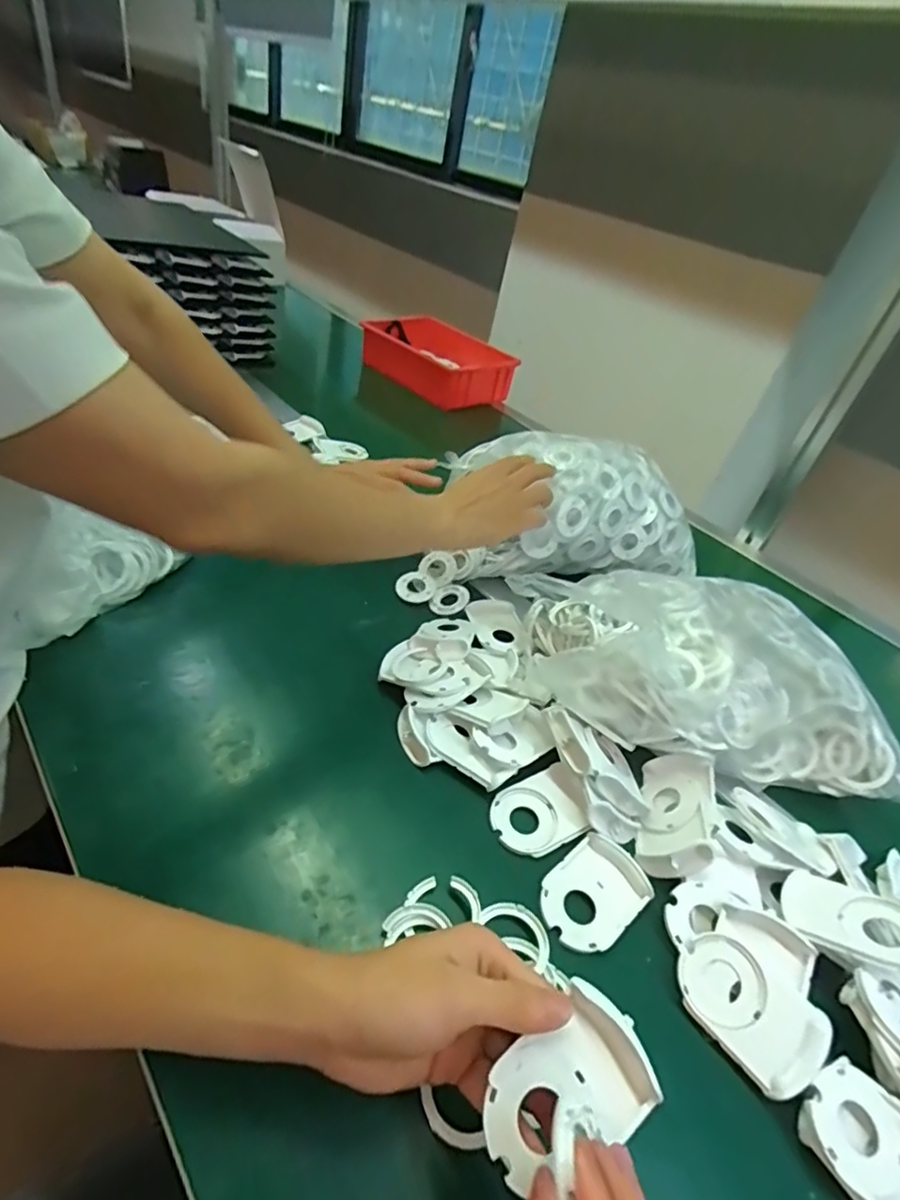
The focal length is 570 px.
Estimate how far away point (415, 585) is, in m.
0.646
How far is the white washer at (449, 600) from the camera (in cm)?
64.0
